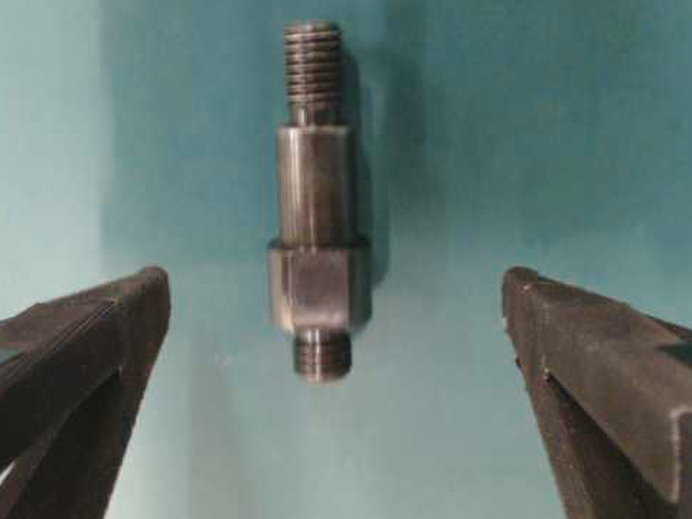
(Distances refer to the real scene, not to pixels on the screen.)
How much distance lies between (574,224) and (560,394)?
5.4cm

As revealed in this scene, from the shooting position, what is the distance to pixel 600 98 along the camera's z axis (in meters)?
0.171

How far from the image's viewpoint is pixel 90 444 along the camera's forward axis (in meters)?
0.127

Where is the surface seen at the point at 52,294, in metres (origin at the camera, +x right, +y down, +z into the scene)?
(-0.056, 0.007, 0.178)

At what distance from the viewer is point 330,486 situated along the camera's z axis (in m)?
0.192

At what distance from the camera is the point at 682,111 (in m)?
0.172

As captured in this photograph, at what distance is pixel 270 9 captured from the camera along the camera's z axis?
164 mm

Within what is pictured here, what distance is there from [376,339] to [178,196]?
0.154 ft

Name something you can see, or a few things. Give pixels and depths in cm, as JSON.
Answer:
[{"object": "dark stepped metal shaft", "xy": [317, 212], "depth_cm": 16.1}]

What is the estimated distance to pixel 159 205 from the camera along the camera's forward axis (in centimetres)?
17.4

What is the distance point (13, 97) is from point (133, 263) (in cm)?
3.7

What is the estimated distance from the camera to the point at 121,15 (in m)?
0.164

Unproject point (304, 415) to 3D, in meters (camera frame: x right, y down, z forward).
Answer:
(-0.008, 0.031, 0.187)

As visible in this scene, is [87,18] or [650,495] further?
[87,18]

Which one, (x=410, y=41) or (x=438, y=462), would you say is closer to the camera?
(x=410, y=41)

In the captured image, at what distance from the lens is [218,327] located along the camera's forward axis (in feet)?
0.595

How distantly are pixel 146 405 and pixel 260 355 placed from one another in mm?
25

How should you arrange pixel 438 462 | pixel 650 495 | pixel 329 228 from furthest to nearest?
pixel 438 462, pixel 329 228, pixel 650 495
